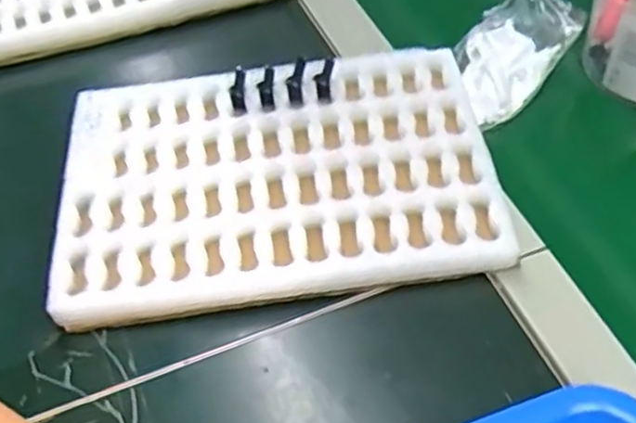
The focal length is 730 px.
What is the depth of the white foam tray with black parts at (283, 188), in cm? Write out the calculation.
Endpoints: (51, 253), (502, 188)
Actual span ~ 30.0 cm
Apparent span = sqrt((502 - 51)**2 + (253 - 188)**2) = 456 px
Distance = focal length * actual span / apparent span = 730 * 30.0 / 456 = 48.0 cm
